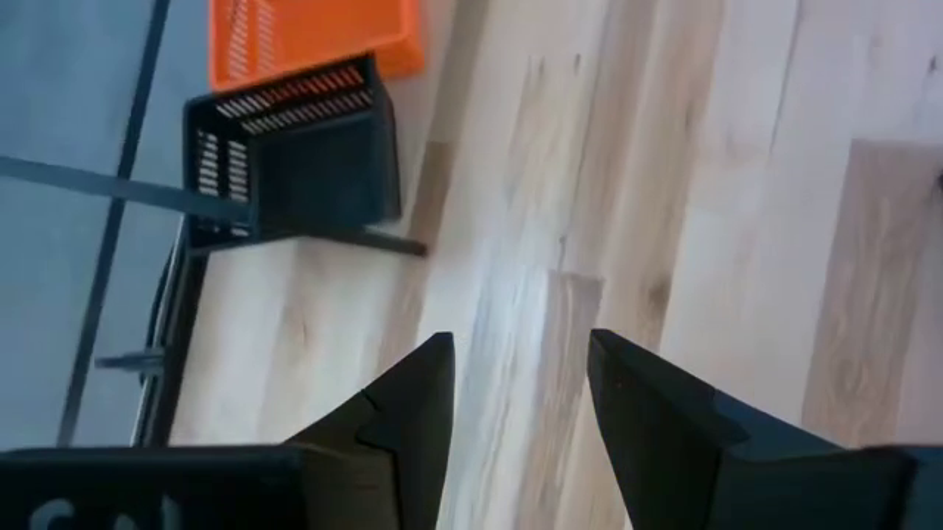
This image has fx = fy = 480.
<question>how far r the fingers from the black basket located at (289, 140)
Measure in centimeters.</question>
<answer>33</answer>
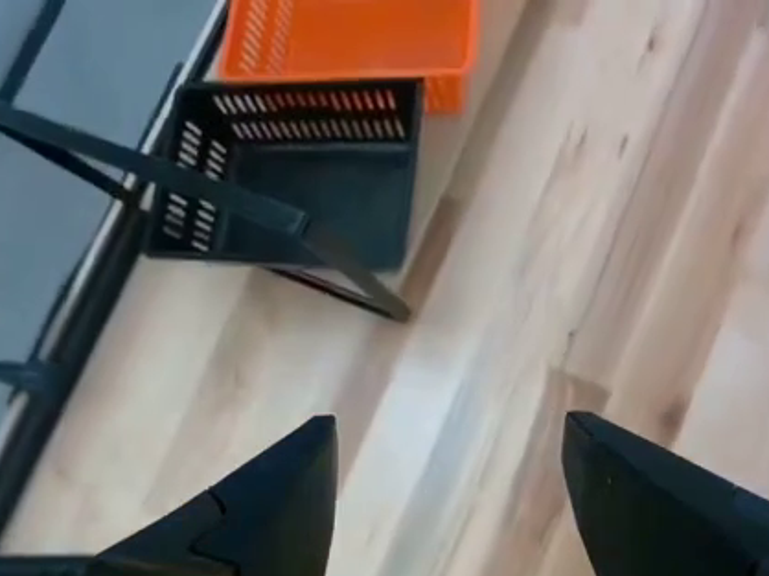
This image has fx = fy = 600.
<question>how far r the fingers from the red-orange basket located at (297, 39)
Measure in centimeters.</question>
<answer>39</answer>
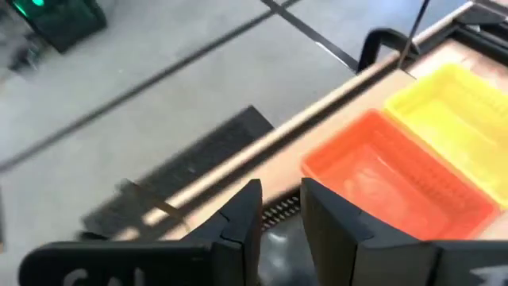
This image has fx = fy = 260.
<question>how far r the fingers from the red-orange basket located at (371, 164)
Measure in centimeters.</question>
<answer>25</answer>
